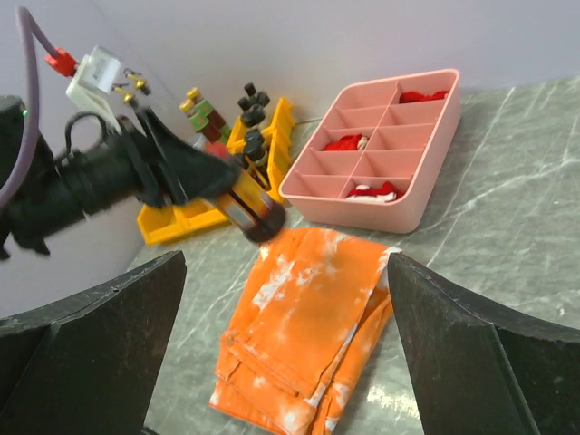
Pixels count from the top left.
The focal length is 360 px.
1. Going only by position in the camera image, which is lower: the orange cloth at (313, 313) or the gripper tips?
In the camera image, the orange cloth at (313, 313) appears lower than the gripper tips.
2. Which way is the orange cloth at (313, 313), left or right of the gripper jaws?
I'm going with right.
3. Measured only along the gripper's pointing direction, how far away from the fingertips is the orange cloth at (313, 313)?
It's 13.0 cm.
